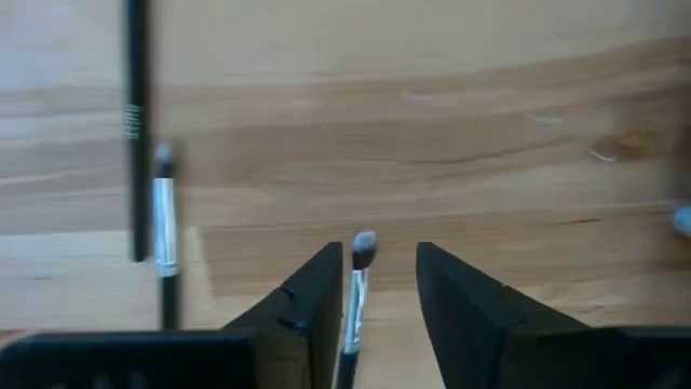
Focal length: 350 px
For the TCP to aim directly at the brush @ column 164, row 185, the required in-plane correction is 8.0 centimetres left and 1.3 centimetres up.
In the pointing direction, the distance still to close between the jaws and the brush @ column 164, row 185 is 2.7 centimetres.
